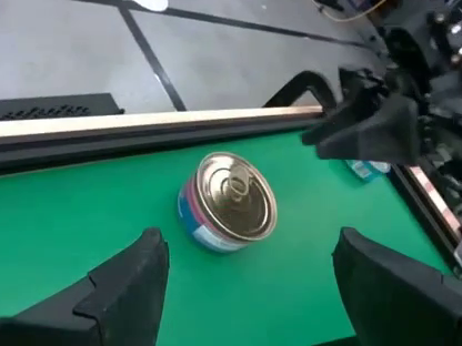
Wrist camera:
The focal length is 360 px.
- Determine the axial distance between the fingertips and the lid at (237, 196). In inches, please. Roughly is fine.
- Close to 8 inches.
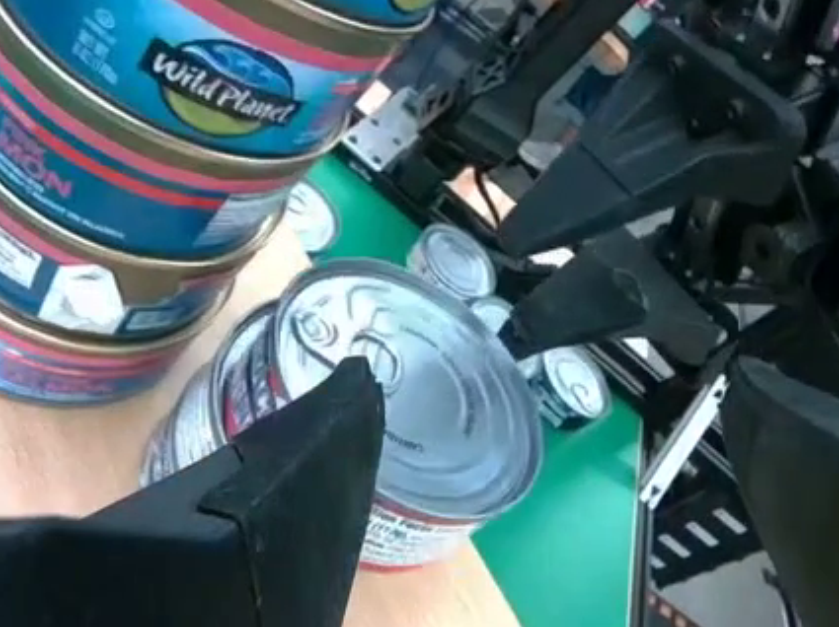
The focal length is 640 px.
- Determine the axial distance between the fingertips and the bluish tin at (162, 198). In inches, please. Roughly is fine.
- Close to 2 inches.
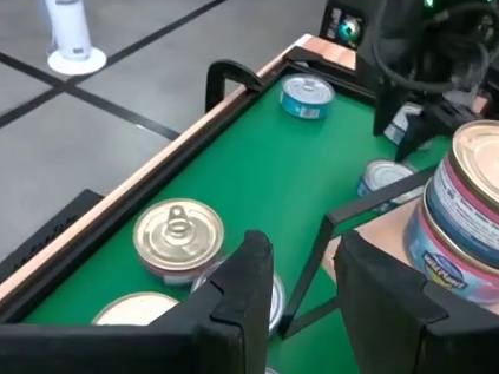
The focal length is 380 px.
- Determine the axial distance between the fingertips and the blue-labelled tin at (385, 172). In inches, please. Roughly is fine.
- Close to 15 inches.
